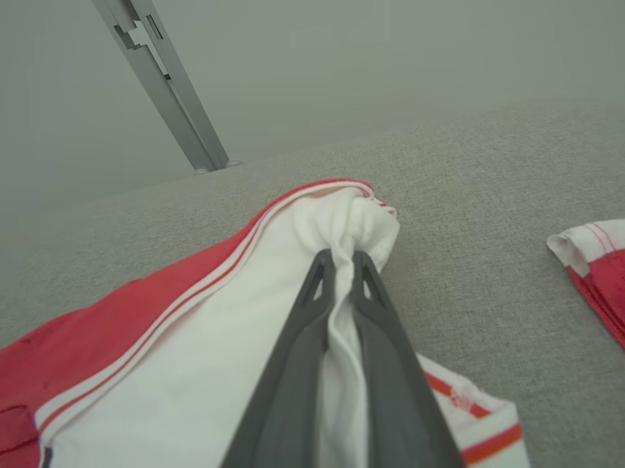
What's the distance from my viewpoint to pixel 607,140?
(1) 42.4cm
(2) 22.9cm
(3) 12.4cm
(2) 22.9cm
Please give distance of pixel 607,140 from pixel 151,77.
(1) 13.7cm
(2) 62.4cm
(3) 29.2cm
(2) 62.4cm
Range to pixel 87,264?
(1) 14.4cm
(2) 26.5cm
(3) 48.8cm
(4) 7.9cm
(2) 26.5cm
